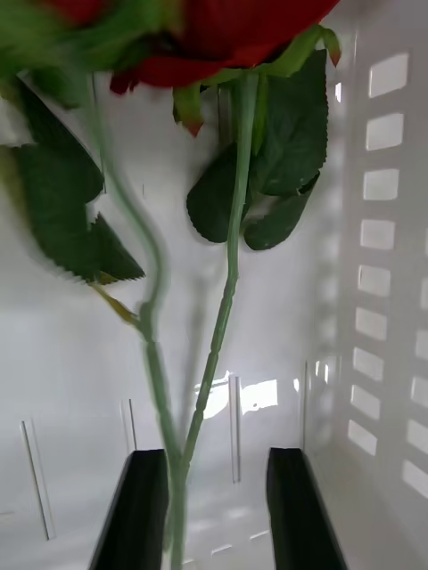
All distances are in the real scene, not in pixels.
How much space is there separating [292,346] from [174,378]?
7.2 centimetres

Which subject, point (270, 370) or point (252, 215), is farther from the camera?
point (270, 370)

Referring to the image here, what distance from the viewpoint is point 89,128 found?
0.475ft

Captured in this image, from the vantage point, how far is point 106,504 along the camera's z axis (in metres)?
0.190

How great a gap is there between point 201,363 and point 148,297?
4.8cm

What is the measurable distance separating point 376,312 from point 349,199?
0.204ft

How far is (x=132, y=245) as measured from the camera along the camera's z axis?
0.165 meters

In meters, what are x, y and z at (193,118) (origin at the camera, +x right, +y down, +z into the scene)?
(-0.007, -0.074, 0.152)

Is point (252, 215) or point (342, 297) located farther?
point (342, 297)

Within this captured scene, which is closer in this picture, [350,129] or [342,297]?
[350,129]

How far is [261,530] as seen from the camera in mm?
219

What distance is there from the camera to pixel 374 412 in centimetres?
19.6

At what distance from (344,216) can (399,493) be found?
15.3 cm

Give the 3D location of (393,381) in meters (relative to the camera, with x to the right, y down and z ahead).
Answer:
(0.098, 0.051, 0.186)

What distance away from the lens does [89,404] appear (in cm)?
17.5

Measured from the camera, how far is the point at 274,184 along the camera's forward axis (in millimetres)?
157

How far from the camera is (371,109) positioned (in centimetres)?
17.0

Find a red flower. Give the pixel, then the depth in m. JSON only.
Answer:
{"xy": [234, 266], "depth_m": 0.178}
